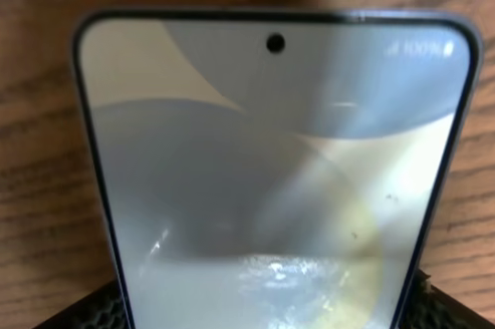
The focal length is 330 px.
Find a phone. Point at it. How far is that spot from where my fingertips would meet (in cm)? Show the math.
Where the fingertips would meet: at (251, 296), depth ≈ 9.5 cm
Phone: at (272, 118), depth ≈ 6.6 cm
Forward = object depth - fingertip depth = 6.6 - 9.5 = -2.9 cm
Right of the fingertips ≈ 0.4 cm
Down from the fingertips ≈ -4.6 cm
Straight-line distance = sqrt(forward^2 + right^2 + down^2) = sqrt((-2.9)^2 + 0.4^2 + (-4.6)^2) = 5.5 cm
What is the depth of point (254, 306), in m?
0.088
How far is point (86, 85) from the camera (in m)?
0.064
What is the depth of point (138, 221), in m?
0.077
